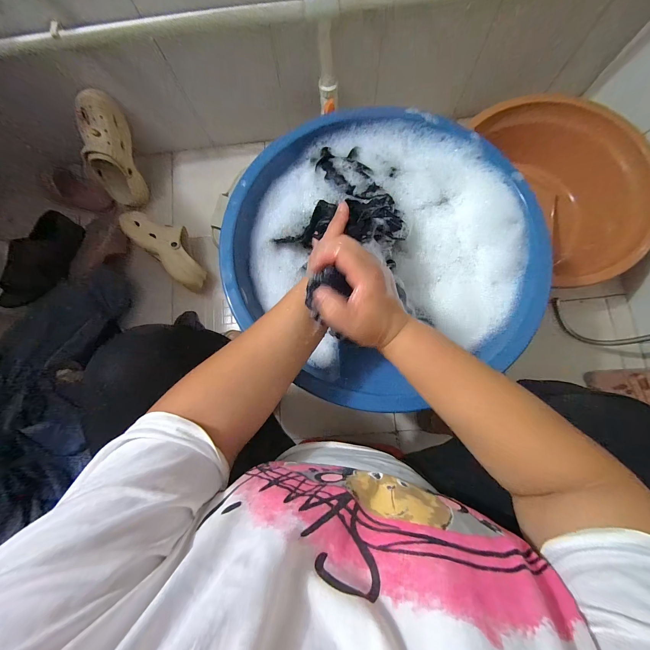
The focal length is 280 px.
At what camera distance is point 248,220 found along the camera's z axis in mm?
454

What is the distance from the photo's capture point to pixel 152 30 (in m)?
0.587

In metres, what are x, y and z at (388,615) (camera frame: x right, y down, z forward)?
(0.036, 0.167, 0.163)

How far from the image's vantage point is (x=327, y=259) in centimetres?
26.1

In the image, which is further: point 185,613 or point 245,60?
point 245,60

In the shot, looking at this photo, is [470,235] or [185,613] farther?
[470,235]

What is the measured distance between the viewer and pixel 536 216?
1.425 feet

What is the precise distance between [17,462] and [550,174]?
143.4cm

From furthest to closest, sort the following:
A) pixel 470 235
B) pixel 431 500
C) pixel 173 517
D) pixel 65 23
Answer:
1. pixel 65 23
2. pixel 470 235
3. pixel 431 500
4. pixel 173 517

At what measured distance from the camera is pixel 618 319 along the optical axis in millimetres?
749

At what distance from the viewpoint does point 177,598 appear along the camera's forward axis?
145 mm

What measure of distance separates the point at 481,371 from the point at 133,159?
3.286ft

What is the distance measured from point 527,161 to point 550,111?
0.384 ft

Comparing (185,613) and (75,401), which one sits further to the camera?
(75,401)

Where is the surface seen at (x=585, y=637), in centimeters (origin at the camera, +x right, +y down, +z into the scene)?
(14.1, 17.0, 15.3)

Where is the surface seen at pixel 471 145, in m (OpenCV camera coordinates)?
(0.242, -0.297, 0.468)

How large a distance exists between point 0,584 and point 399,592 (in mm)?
205

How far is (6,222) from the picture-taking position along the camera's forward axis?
2.137ft

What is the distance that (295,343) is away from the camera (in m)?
0.300

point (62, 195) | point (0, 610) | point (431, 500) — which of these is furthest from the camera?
point (62, 195)

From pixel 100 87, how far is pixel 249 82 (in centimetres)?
35.2

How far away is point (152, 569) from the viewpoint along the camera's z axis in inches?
6.42

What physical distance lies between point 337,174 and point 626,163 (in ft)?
2.401
